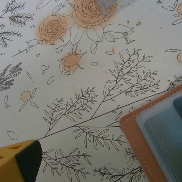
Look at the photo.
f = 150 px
> Give the depth of the card holder at pixel x=136, y=132 relative to the camera.
11cm.
